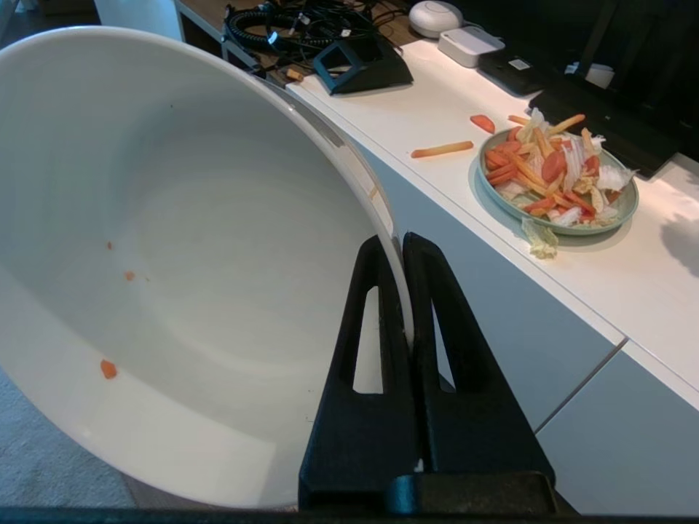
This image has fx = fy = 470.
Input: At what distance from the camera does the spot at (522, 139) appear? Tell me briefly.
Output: Maybe 60.5 cm.
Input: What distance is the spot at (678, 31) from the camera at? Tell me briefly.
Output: Depth: 60.6 cm.
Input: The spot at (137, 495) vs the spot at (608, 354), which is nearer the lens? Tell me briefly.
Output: The spot at (608, 354), it seems.
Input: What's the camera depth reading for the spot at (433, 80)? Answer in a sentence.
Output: Its depth is about 74.6 cm.
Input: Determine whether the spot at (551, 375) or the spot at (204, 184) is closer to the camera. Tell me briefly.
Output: The spot at (204, 184).
